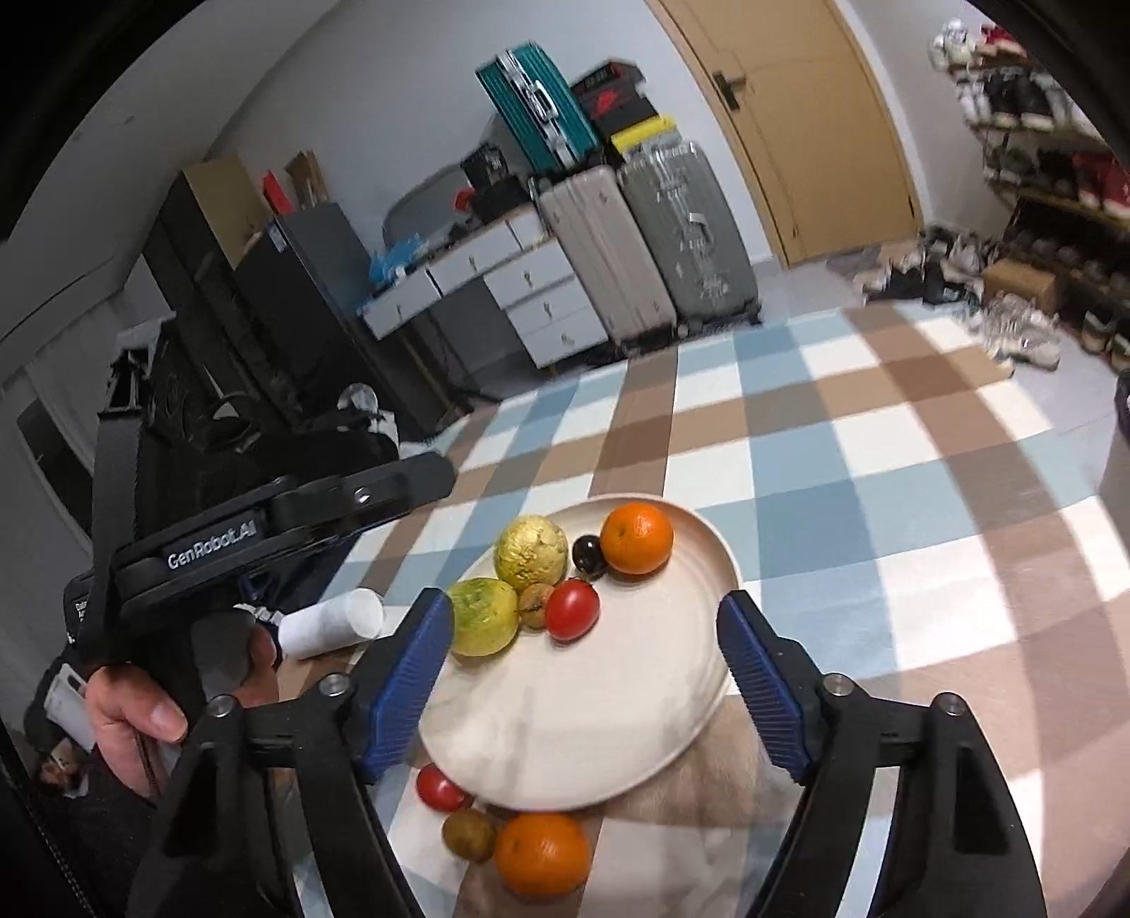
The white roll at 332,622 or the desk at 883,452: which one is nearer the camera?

the desk

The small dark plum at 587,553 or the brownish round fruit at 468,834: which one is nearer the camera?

the brownish round fruit

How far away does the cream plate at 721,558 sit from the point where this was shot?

22.1 centimeters

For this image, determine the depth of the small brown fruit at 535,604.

25.2 centimeters

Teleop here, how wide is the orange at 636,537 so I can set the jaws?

4.5 centimeters

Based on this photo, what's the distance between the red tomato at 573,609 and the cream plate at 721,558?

8.6 centimeters

